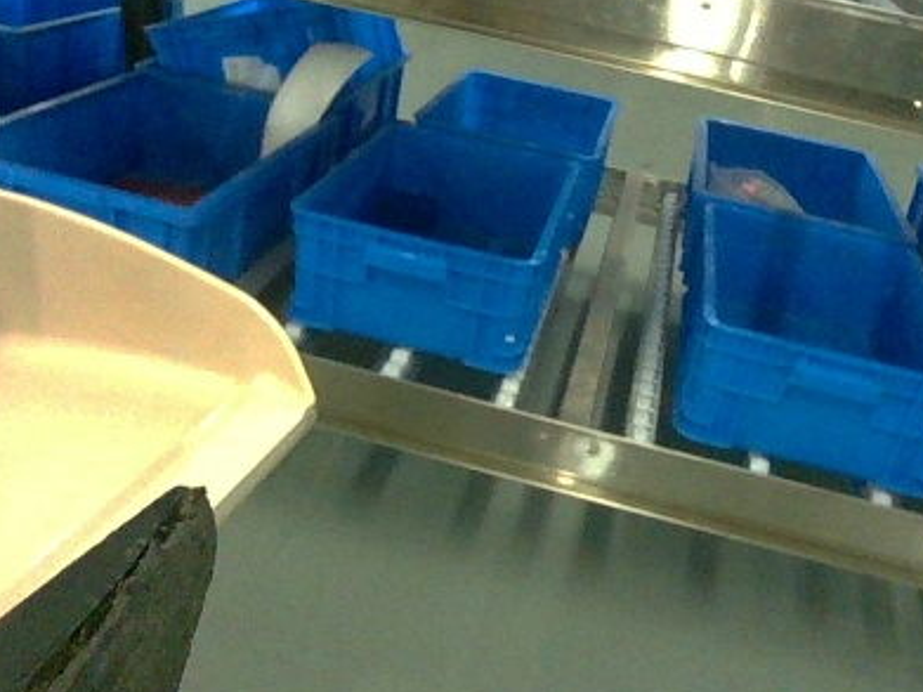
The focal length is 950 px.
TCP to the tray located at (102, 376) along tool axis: 0.163 m.
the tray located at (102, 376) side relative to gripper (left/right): Left.
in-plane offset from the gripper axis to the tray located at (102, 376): 0.147 m left, then 0.117 m down.
